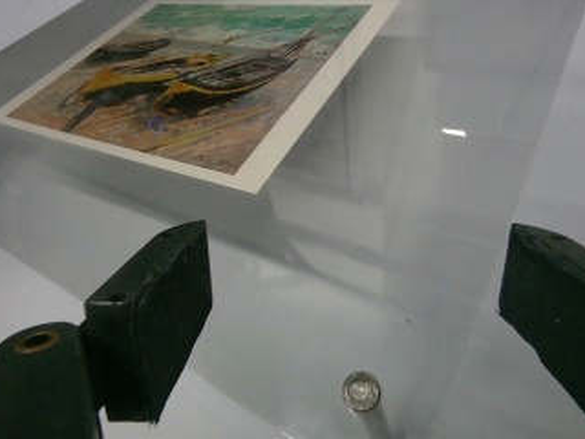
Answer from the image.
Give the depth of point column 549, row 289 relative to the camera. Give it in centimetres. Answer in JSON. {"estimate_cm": 7.5}
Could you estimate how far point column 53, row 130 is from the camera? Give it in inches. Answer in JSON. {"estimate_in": 7.5}
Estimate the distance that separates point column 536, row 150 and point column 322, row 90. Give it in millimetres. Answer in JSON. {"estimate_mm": 88}
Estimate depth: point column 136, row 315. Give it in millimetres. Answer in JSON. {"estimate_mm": 66}
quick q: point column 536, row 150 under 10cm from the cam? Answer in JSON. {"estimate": false}
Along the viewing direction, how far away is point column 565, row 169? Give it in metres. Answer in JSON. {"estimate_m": 0.143}
